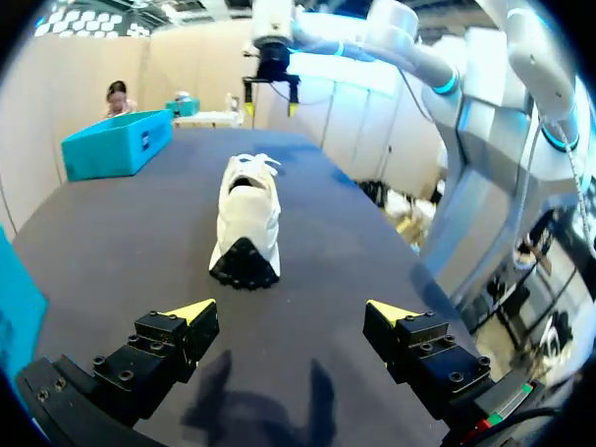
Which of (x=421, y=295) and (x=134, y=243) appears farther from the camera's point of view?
(x=421, y=295)

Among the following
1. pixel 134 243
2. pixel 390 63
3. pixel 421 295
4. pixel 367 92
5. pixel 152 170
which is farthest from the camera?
pixel 367 92

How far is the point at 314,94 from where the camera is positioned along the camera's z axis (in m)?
1.956

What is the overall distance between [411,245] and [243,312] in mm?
2019

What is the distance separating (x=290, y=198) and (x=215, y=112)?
1.965m

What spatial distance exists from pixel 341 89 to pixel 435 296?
2266mm

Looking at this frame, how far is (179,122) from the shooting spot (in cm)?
148.4

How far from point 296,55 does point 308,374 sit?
1935 mm

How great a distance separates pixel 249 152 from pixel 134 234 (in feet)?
1.638

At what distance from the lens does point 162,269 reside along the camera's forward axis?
23.0 cm

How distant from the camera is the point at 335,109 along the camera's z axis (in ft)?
6.676

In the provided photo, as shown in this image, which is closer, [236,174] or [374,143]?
[236,174]

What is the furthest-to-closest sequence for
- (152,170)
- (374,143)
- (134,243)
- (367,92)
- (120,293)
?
1. (374,143)
2. (367,92)
3. (152,170)
4. (134,243)
5. (120,293)

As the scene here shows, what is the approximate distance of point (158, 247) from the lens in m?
0.260

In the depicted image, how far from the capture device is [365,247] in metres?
0.363

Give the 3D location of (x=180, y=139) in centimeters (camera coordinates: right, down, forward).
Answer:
(-49.8, -36.1, 72.7)

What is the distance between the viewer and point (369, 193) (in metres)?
2.378

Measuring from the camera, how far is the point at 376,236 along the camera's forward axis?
15.76 inches

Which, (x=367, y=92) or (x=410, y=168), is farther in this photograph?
(x=410, y=168)

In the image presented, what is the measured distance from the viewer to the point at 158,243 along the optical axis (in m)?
0.265

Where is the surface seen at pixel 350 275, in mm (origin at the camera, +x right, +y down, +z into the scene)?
(78, 77, 297)

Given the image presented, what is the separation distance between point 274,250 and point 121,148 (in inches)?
19.25

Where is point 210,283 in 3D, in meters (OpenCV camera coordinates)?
(-0.109, 0.075, 0.236)
